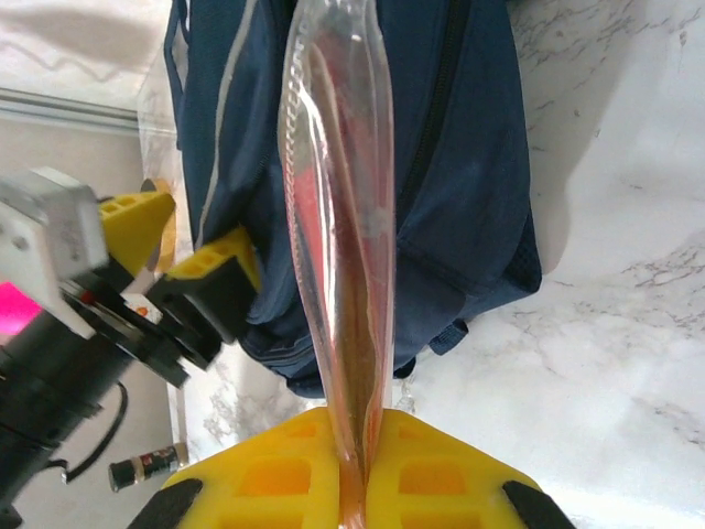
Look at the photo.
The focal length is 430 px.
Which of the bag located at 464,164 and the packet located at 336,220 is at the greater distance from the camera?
The bag
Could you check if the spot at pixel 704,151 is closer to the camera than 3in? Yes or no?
No
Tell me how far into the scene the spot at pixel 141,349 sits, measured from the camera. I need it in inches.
~8.9in
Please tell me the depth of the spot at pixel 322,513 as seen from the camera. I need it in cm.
~5.6cm
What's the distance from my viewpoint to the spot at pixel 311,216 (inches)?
~3.0in
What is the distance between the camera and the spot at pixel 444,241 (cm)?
~20.4cm
